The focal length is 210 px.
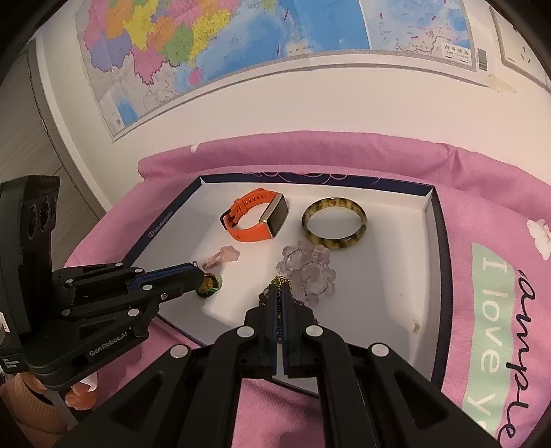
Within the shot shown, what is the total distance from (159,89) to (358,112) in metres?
0.387

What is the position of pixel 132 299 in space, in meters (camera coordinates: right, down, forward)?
(-0.086, 0.036, 0.100)

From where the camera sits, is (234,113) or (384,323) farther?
(234,113)

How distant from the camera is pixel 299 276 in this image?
6.25 inches

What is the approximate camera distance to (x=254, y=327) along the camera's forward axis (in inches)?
3.34

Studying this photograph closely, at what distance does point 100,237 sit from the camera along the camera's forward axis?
330 millimetres

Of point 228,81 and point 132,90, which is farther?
point 132,90

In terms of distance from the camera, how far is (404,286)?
0.136m

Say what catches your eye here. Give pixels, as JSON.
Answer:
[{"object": "fine beaded chain", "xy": [280, 281]}]

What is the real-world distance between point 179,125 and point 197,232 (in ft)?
0.932

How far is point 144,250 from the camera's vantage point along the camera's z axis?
0.723 feet

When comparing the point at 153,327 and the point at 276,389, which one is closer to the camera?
the point at 276,389

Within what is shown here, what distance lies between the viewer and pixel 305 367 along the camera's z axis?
0.213 feet

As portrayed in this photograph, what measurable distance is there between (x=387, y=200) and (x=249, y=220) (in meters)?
0.147

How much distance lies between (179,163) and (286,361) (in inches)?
17.92

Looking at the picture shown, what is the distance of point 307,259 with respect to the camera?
0.161 meters

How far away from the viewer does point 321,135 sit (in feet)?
0.849

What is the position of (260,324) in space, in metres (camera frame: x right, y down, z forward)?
(-0.007, 0.038, 0.087)
